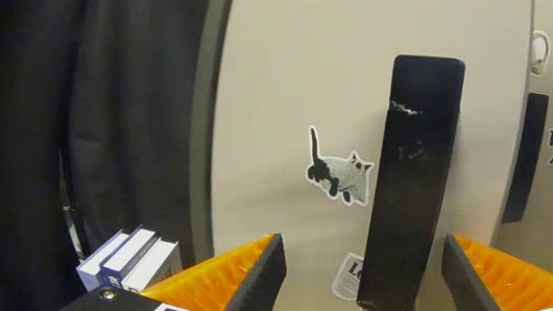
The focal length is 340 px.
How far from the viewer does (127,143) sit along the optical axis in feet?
2.272

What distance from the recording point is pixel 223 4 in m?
0.267

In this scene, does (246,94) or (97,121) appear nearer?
(246,94)

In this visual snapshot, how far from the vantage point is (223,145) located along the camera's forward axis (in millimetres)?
286

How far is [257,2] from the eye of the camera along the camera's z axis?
9.38 inches

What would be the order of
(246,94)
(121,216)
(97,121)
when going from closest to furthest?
1. (246,94)
2. (97,121)
3. (121,216)

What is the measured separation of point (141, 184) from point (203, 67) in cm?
53.6

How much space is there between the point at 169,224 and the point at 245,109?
0.611 m

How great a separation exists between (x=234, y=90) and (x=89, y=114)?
1.684 feet

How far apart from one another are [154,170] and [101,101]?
0.668 ft

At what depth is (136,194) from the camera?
73.9 cm

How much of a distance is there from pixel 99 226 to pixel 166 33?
51.2cm

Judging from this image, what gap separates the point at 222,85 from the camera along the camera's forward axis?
0.280 meters

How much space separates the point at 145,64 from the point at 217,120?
45.6 centimetres

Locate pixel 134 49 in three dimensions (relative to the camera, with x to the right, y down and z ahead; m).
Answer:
(-0.314, -0.229, 0.631)

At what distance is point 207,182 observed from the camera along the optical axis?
0.312 meters

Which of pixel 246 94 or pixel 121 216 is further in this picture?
pixel 121 216

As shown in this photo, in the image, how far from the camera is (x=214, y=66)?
0.924 ft

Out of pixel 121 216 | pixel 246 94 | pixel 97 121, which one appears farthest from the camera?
pixel 121 216

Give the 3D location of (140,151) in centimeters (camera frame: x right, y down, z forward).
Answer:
(-30.6, 0.4, 70.6)

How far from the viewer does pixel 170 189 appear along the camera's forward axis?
73.8 cm

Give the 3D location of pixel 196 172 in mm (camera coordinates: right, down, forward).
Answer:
(-78, 21, 317)
